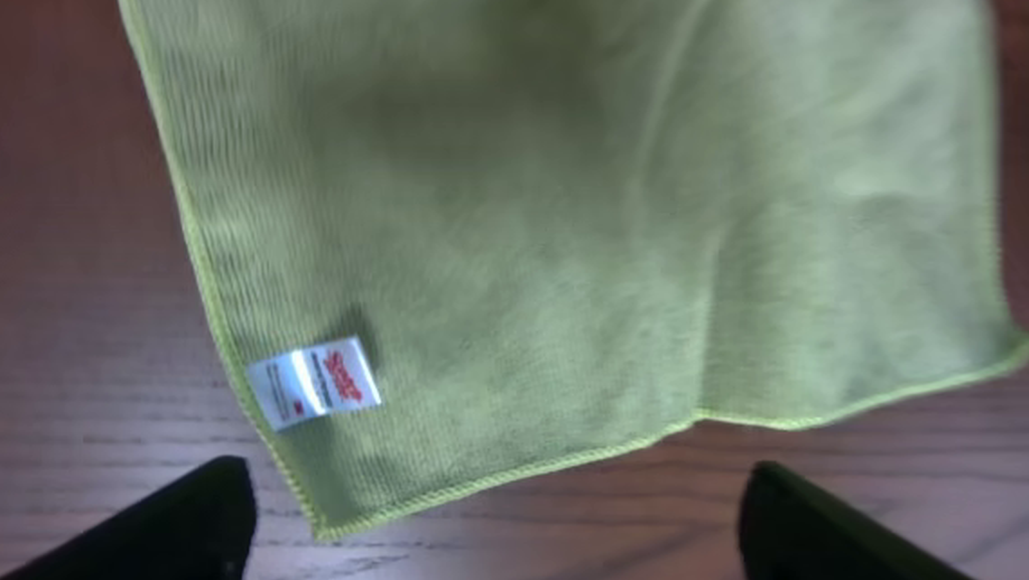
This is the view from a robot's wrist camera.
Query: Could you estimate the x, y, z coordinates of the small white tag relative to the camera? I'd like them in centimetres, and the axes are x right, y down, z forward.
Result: (-5.4, 3.0, 17.6)
